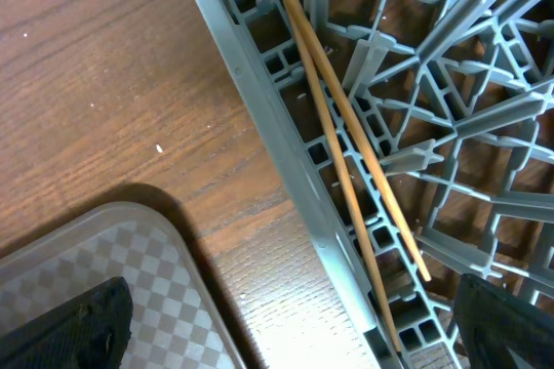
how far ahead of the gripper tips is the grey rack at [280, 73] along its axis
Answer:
Close to 0.151m.
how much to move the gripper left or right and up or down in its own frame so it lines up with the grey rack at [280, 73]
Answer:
It's 0.004m to the left and 0.047m up in the gripper's frame.
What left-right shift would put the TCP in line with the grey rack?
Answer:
Maybe 0.004m to the left.
